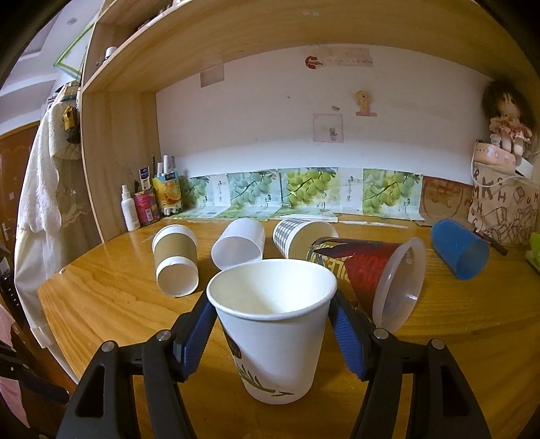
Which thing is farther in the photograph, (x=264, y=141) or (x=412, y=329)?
(x=264, y=141)

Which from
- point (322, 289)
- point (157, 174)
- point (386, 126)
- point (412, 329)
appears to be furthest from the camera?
point (157, 174)

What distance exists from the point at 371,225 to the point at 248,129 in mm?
383

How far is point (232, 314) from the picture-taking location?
8.1 cm

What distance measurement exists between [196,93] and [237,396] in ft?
2.250

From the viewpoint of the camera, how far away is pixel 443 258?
0.232m

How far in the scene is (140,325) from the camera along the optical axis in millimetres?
186

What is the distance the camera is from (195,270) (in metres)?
0.232

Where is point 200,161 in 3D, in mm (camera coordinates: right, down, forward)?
(-218, -230, 572)

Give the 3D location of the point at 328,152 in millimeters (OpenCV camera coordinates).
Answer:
(131, -203, 454)

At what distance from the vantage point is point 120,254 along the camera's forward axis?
360 millimetres

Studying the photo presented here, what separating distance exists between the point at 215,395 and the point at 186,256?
6.31 inches

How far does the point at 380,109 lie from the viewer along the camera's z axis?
36.5 cm

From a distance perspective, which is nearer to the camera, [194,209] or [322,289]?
[322,289]

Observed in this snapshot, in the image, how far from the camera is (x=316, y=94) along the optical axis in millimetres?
399

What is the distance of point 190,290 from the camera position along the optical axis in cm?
23.8

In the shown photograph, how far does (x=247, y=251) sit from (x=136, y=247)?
302 millimetres
